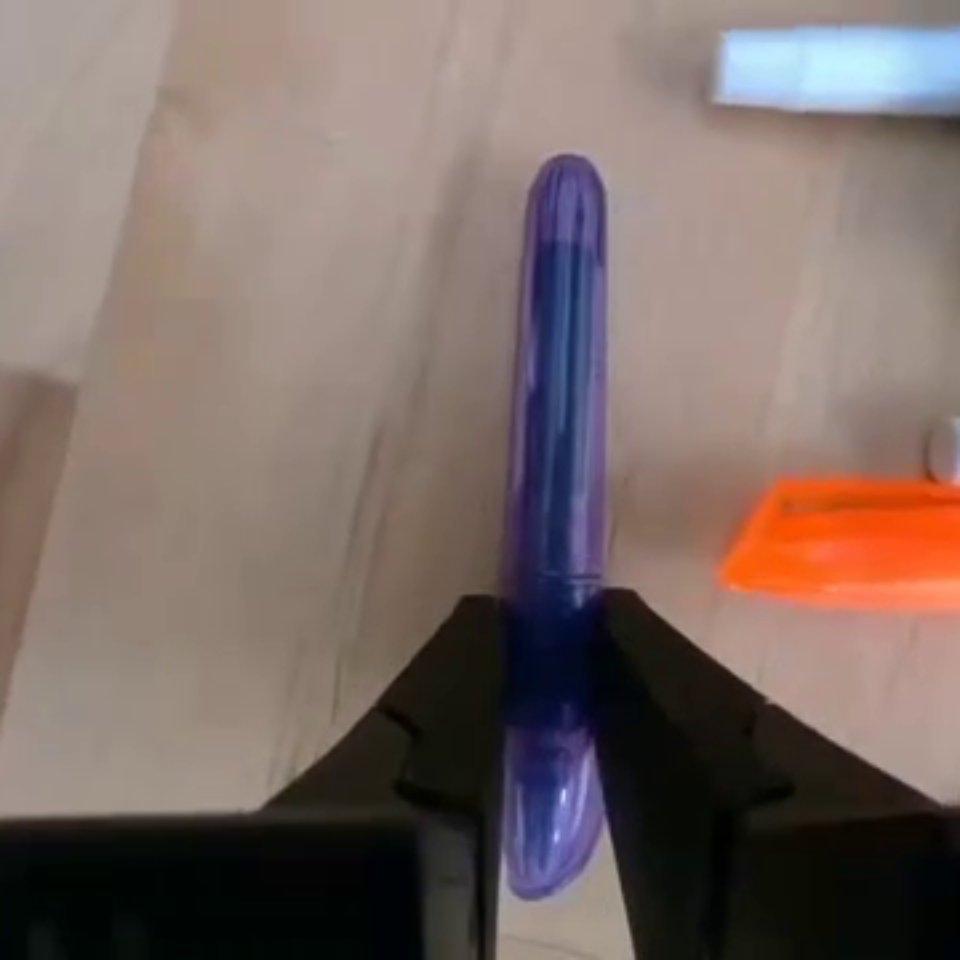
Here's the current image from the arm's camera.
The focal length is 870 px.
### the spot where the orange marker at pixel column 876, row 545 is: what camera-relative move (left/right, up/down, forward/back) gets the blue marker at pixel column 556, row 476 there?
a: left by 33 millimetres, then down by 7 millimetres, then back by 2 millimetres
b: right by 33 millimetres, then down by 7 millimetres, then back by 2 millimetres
b

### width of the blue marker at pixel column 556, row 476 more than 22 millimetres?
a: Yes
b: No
b

